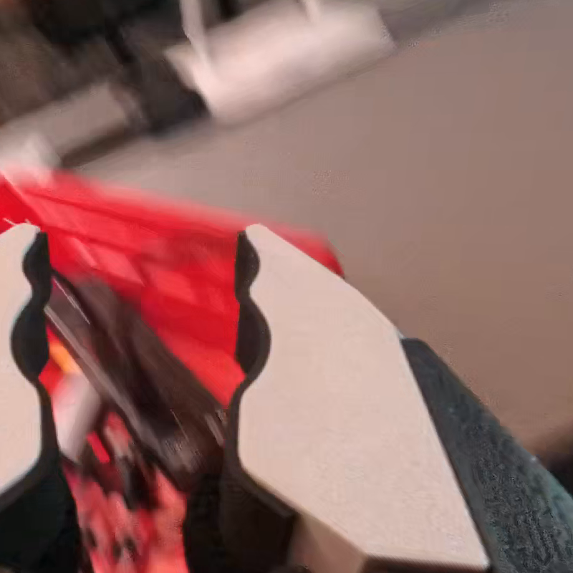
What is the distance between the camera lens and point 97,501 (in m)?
0.29

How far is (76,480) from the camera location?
0.30 m

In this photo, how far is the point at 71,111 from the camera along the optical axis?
2.302 ft

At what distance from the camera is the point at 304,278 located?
0.11 meters

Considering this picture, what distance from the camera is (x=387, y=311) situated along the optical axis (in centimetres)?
37.3

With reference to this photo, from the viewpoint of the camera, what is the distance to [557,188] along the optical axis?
43.2 cm
